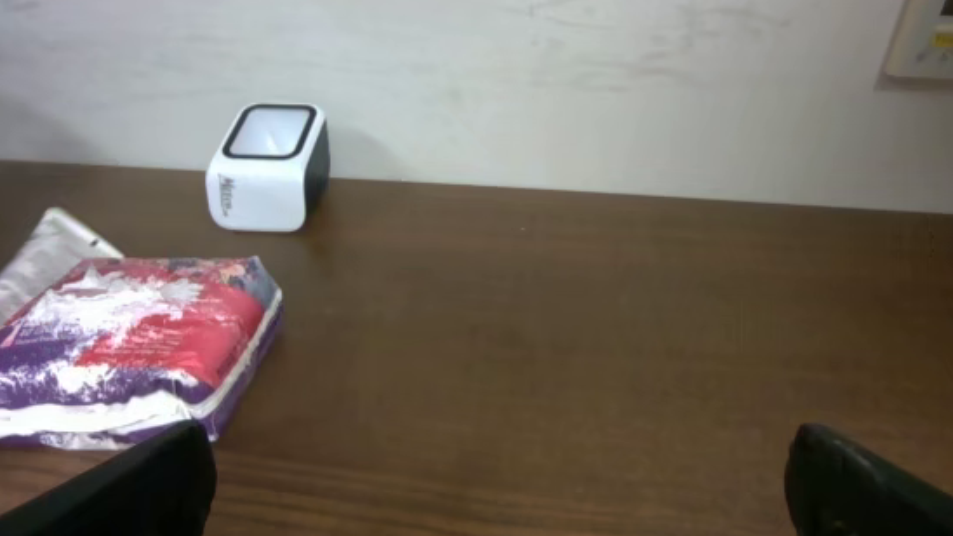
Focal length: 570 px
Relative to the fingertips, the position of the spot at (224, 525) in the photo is lower.
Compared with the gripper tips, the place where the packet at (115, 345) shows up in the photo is higher.
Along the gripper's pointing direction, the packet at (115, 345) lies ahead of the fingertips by 16.6 centimetres.
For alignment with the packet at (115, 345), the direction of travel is left.
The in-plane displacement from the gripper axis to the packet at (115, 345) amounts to 19.4 centimetres left and 9.4 centimetres down.
